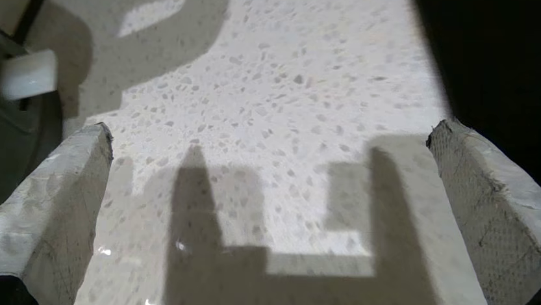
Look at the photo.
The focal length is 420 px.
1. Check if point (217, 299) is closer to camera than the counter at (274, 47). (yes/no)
Yes
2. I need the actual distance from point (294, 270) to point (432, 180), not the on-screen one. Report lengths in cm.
6.2cm
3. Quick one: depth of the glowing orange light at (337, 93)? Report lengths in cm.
Not in this picture
